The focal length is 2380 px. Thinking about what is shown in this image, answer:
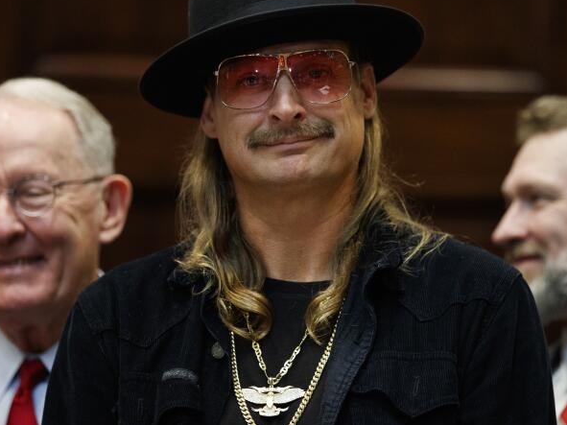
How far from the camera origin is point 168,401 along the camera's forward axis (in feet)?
14.3

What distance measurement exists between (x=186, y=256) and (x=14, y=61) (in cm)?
299

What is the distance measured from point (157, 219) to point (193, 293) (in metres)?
3.19

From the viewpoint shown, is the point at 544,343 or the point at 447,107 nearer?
the point at 544,343

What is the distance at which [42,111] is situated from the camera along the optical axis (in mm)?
5964

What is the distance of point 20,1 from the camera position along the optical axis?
765 centimetres

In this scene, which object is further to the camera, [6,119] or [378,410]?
[6,119]

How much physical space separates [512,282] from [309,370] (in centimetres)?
42

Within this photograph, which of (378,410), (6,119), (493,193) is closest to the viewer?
(378,410)

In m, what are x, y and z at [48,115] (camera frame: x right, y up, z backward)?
(-0.59, 0.24, -5.94)

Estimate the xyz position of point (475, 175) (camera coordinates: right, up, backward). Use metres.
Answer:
(0.64, 0.12, -7.96)

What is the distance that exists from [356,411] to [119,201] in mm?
2053

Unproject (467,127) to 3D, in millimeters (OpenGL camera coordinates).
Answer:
(618, 286, -7990)

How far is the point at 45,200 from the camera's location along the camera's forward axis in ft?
18.9

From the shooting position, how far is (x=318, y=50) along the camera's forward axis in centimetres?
461

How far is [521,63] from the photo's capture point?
8076 millimetres

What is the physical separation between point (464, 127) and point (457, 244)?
131 inches

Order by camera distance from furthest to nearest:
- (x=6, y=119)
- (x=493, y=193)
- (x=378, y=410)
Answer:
(x=493, y=193) → (x=6, y=119) → (x=378, y=410)

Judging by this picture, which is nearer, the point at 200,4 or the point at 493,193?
the point at 200,4

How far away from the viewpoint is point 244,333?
4.48m

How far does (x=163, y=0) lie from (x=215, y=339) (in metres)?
3.39

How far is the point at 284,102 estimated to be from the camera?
4.53m

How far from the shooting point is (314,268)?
15.4ft
